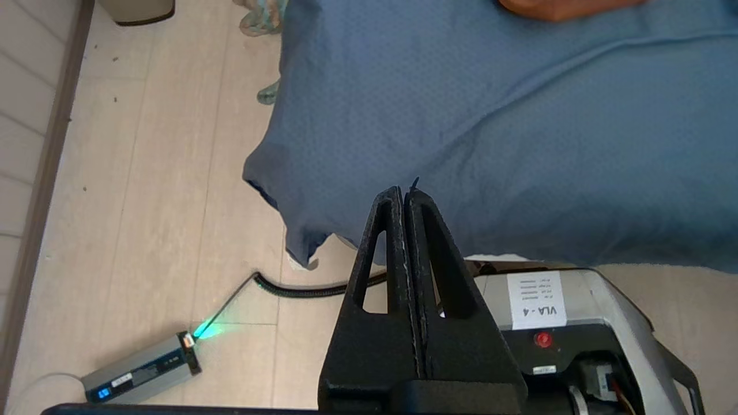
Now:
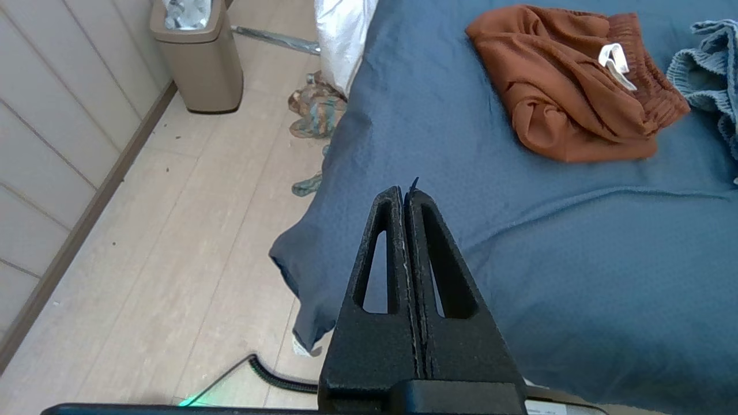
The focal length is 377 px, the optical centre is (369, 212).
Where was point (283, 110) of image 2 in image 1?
[227, 6]
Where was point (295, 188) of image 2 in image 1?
[260, 96]
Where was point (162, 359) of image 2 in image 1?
[170, 291]
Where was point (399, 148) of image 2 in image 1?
[359, 35]
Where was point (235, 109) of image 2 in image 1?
[171, 13]
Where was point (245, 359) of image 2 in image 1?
[250, 278]
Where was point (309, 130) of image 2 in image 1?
[261, 25]
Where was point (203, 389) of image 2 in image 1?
[217, 311]
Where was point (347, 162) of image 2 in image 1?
[301, 63]
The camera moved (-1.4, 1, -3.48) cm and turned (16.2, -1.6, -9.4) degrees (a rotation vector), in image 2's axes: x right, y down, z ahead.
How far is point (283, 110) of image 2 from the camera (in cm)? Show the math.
In image 1: (227, 6)
Lens distortion: small
Corrected for the turn = (227, 6) rotated by (-16.2, 1.6, 9.4) degrees = (277, 113)
Disparity in x = 277 − 283 = -6 px, too small to triangulate
Estimated depth ≈ 115.1 cm
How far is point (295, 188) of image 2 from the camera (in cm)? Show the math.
In image 1: (260, 96)
Lens distortion: small
Corrected for the turn = (260, 96) rotated by (-16.2, 1.6, 9.4) degrees = (287, 192)
Disparity in x = 287 − 295 = -8 px, too small to triangulate
Estimated depth ≈ 103.7 cm
